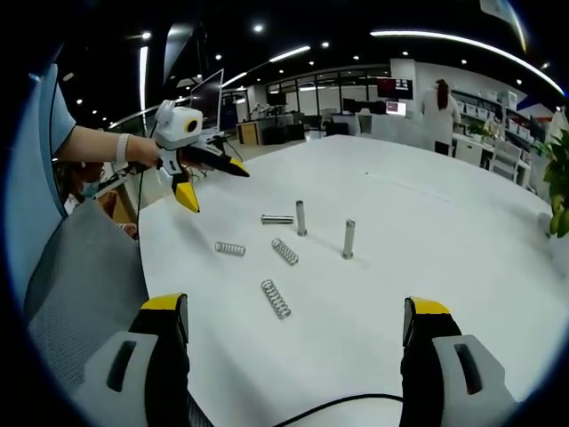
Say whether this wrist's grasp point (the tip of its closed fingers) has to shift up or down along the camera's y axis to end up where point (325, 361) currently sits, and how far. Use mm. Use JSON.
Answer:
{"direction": "down", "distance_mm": 74}

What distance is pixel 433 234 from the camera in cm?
26.3

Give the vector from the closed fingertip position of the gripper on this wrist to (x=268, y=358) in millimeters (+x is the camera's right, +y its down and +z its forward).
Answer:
(-27, 76, 20)

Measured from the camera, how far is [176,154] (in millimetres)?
252

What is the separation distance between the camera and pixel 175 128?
0.758 feet

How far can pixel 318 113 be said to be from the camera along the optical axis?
16.553 feet

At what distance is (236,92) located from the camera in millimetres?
4970

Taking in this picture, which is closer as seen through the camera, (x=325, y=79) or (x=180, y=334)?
(x=180, y=334)

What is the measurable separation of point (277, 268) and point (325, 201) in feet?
0.654

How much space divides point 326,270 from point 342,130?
4.804 meters

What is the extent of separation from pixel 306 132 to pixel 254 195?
5245mm

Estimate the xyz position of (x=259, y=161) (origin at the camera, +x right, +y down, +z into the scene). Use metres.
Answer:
(-0.136, -0.229, 0.737)

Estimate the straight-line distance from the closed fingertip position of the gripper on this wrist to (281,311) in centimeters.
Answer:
7.2

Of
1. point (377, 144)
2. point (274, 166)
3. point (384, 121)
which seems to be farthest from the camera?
point (384, 121)

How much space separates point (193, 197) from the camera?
20.3 cm

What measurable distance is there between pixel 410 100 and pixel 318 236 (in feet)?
11.183

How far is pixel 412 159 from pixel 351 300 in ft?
2.278

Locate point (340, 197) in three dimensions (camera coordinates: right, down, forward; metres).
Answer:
(0.104, -0.043, 0.404)

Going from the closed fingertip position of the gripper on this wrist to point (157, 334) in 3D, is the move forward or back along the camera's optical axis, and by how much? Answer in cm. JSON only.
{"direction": "back", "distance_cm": 7.0}

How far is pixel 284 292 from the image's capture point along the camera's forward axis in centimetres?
21.6

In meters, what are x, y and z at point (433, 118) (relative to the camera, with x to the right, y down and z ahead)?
(1.772, -1.244, 1.628)

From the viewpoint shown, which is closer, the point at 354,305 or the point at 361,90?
the point at 354,305

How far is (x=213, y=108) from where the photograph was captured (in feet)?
1.781

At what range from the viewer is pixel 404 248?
24.9 cm

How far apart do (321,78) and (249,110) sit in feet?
8.236

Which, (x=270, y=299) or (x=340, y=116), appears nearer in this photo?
(x=270, y=299)

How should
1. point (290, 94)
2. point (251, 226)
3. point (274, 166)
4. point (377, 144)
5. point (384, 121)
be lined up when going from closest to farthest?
point (251, 226)
point (274, 166)
point (377, 144)
point (384, 121)
point (290, 94)
